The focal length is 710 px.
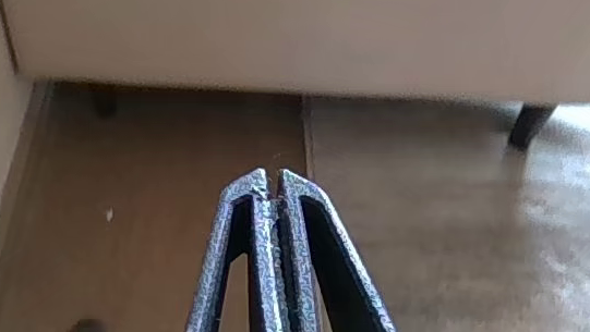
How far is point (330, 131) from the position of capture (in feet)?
3.737

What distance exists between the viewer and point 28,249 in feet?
3.014

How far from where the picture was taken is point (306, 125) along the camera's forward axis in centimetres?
114.2

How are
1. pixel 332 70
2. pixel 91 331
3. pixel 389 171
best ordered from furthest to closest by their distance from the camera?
pixel 389 171, pixel 332 70, pixel 91 331

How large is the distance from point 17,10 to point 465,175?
2.222 ft

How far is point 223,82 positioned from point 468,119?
1.461ft

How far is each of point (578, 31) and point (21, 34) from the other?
0.694 m

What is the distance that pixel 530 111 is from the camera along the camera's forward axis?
1.140 m

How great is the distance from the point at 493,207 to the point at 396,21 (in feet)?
1.088

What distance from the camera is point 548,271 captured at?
39.57 inches

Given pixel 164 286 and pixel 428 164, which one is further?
pixel 428 164

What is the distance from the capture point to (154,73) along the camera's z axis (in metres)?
0.941

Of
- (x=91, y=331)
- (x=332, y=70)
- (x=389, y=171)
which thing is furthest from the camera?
(x=389, y=171)

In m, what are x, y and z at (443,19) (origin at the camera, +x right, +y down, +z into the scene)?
(0.176, -0.176, 0.915)

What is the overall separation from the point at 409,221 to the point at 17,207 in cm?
54.5

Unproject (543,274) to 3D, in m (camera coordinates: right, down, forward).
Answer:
(0.333, 0.151, 0.998)

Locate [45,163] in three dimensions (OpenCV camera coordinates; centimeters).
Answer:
(-36.9, -0.3, 102.0)

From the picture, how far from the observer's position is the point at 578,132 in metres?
1.215

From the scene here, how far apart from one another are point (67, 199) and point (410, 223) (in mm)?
490

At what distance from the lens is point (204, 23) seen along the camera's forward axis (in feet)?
2.926

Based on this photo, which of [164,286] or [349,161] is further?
[349,161]

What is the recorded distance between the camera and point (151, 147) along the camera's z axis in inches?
42.47
